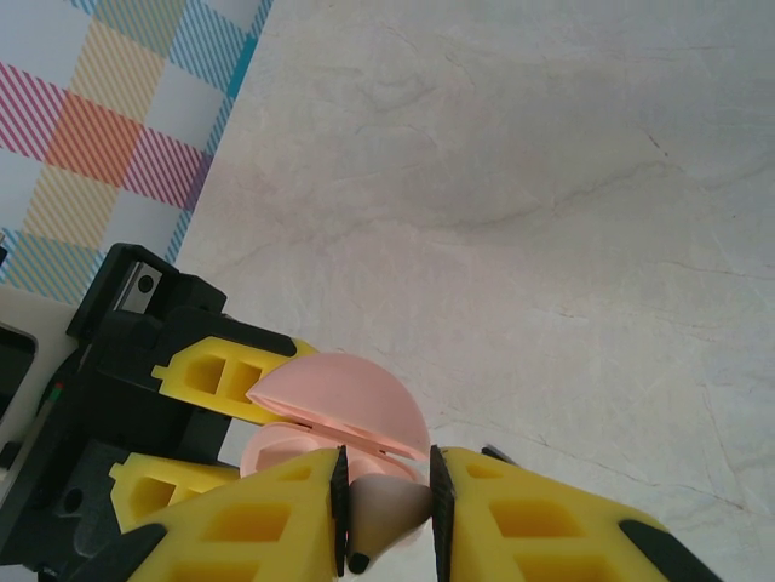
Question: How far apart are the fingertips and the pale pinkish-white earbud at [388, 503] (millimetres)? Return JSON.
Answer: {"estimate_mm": 6}

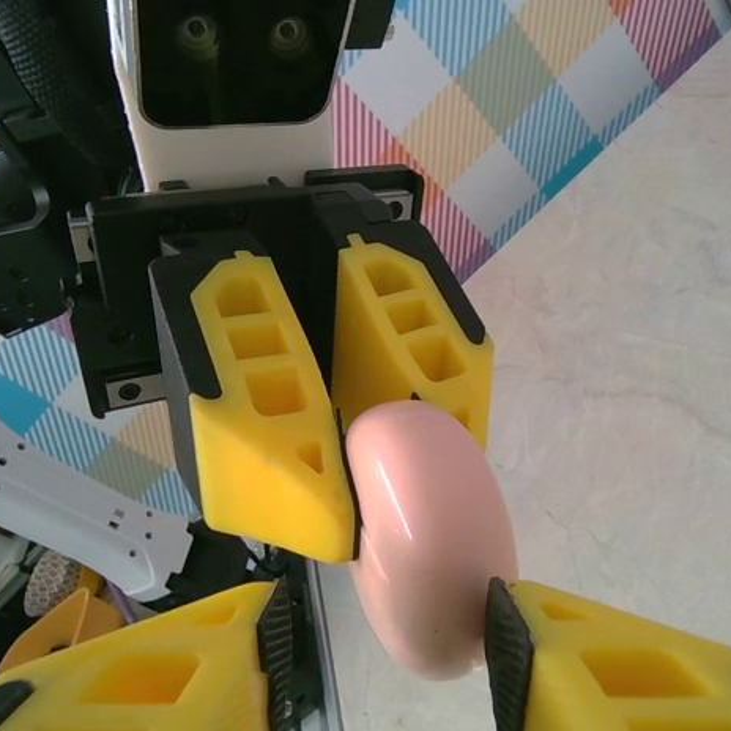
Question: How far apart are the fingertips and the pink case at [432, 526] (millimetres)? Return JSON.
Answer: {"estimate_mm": 15}

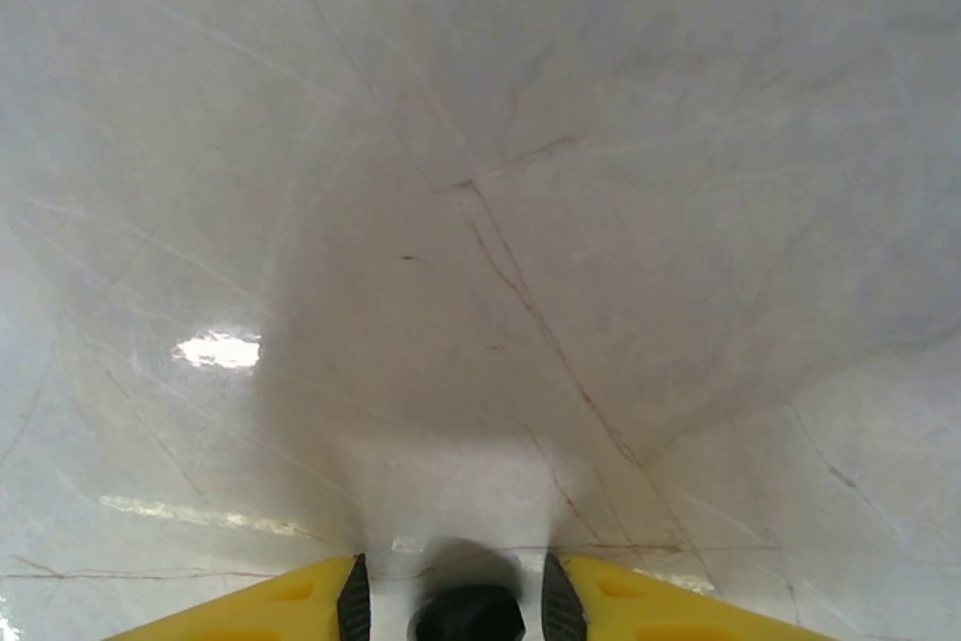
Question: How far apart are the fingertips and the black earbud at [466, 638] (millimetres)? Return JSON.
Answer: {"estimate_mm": 8}

